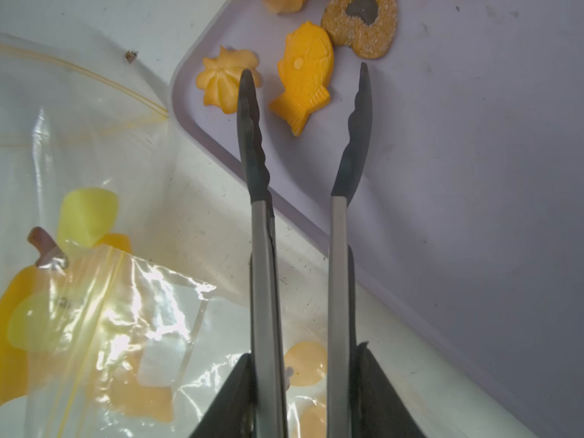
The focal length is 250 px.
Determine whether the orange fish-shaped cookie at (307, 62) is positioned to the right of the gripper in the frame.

yes

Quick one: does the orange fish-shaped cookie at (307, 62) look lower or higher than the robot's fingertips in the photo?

higher

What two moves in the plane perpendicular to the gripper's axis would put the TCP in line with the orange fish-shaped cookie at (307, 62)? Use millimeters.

right 15 mm, up 100 mm

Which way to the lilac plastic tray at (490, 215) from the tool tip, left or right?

right

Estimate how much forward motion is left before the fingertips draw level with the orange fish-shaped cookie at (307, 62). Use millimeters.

about 125 mm

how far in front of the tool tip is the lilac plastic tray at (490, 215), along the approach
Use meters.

about 0.076 m

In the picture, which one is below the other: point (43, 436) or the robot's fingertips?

point (43, 436)

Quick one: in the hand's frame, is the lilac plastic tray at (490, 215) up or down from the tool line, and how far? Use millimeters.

up 22 mm

